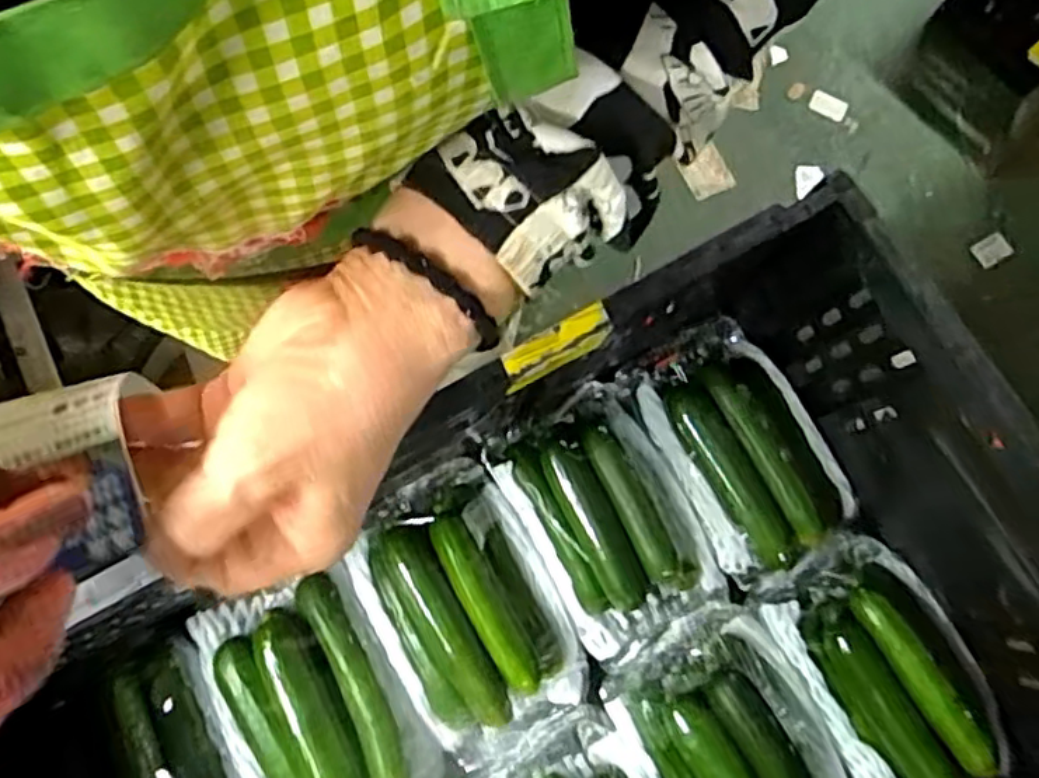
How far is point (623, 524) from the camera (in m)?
0.54
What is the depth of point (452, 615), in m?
0.52
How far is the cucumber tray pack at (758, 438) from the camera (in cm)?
58.3
